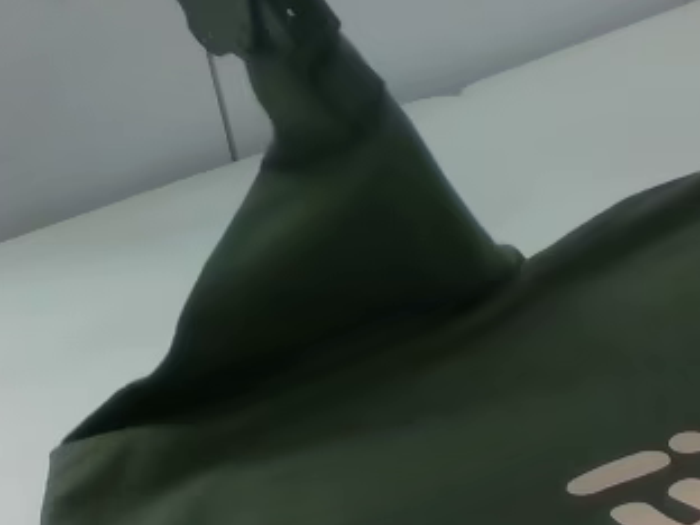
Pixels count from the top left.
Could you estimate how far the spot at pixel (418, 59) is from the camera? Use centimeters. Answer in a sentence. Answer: The z-distance from the camera to the spot at pixel (418, 59) is 97.0 centimeters.
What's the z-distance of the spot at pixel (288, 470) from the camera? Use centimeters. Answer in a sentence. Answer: The z-distance from the camera to the spot at pixel (288, 470) is 47.7 centimeters.
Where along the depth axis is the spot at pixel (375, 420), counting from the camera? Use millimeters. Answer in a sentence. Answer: In camera coordinates, the spot at pixel (375, 420) has a depth of 499 millimeters.
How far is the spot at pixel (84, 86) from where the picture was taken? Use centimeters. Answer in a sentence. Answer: From the lens, the spot at pixel (84, 86) is about 87.1 centimeters away.
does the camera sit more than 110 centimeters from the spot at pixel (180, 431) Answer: no
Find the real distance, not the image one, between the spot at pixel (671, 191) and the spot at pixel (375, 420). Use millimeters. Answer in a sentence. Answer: The real-world distance between the spot at pixel (671, 191) and the spot at pixel (375, 420) is approximately 217 millimeters.
